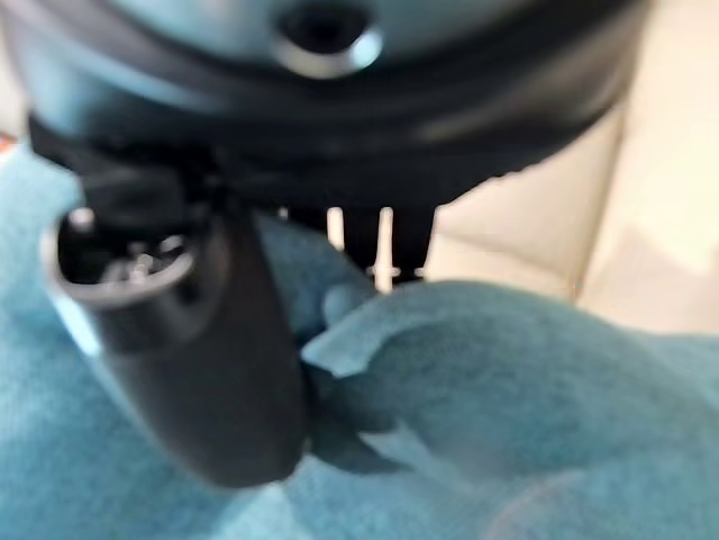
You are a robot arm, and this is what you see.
[INFO] the surface at [580, 505] camera depth (inches): 3.1
[INFO] distance camera to the surface at [503, 518] (inches): 3.2
[INFO] the surface at [62, 232] to the surface at [125, 230] straight line (inches): 0.4
[INFO] the surface at [125, 230] observed depth (inches): 2.5
